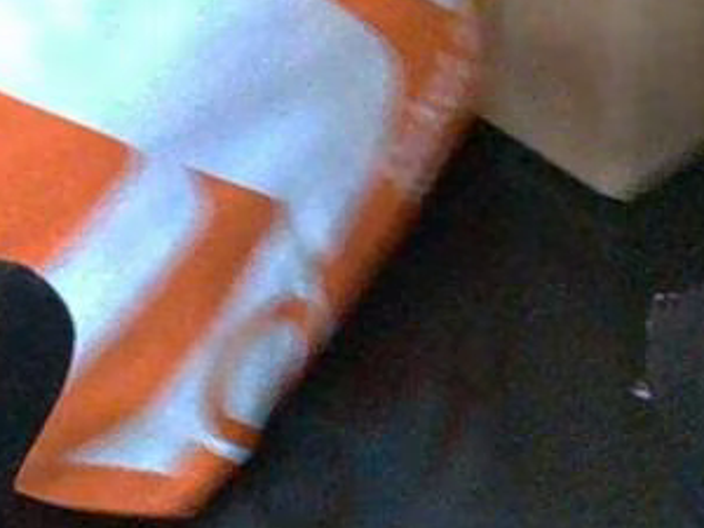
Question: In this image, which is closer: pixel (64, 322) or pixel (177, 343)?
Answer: Pixel (64, 322).

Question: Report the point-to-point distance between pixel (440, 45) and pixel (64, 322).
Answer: 29.5 centimeters.

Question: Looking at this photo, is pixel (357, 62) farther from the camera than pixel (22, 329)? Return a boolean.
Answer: True

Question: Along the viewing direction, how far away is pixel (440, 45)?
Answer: 37.3 centimeters.

